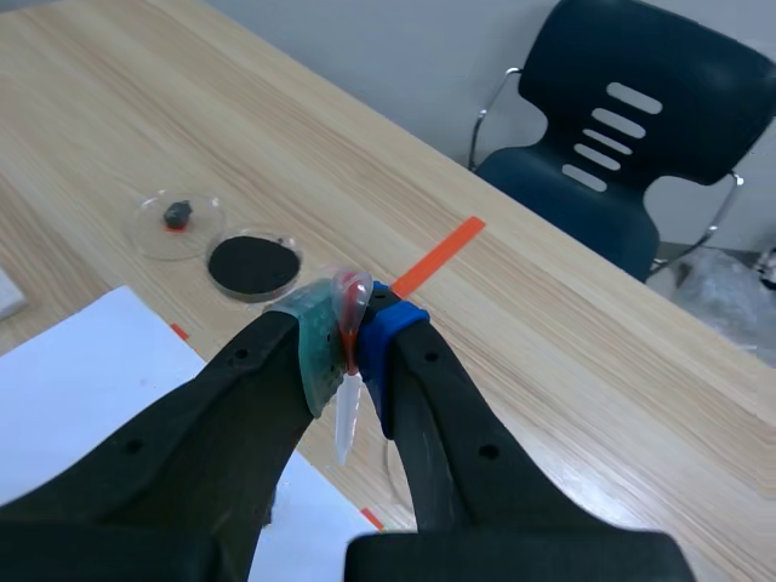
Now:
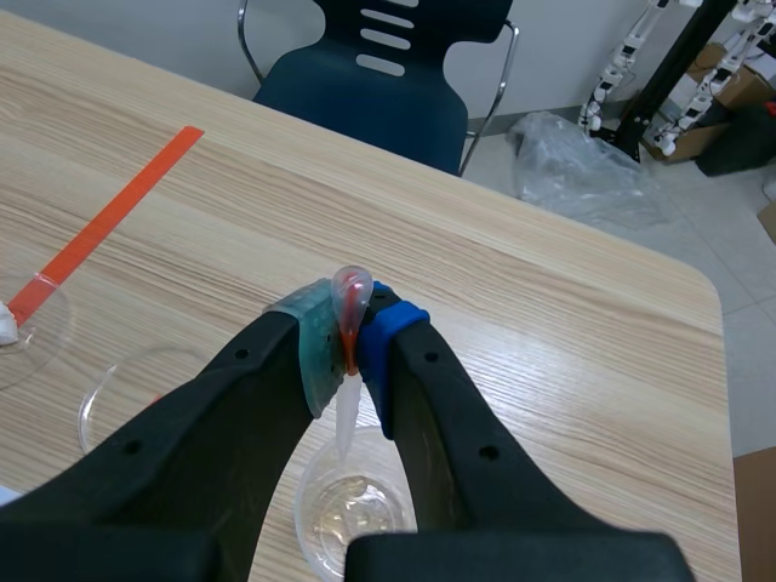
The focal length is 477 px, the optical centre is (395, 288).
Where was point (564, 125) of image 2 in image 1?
[740, 269]
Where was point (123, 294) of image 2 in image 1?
hidden
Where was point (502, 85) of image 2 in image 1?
[712, 228]
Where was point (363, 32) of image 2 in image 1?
[577, 146]
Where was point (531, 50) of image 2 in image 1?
[723, 190]
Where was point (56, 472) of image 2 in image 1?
[364, 483]
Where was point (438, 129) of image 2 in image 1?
[628, 249]
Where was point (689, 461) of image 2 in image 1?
out of view
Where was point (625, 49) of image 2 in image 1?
out of view
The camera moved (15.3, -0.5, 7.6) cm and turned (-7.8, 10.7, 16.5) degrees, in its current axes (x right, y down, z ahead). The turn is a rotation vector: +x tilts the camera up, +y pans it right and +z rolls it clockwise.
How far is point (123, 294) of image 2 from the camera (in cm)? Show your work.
In image 1: hidden, so can't triangulate
Depth by eye ≈ 35.5 cm
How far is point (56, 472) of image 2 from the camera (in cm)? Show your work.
In image 1: (364, 483)
Lens distortion: small
Corrected for the turn = (364, 483) rotated by (7.8, -10.7, -16.5) degrees = (324, 428)
Parallax in x = 324 − 56 = 268 px
Pixels from centre = 324 − 395 = -71 px
Depth = (focal length × move right − pixels from centre × move ahead) / parallax = (477 × 15.3 − (-71) × 7.6) / 268 = (7298.1 − (-539.6)) / 268 = 7837.7 / 268 = 29.2 cm
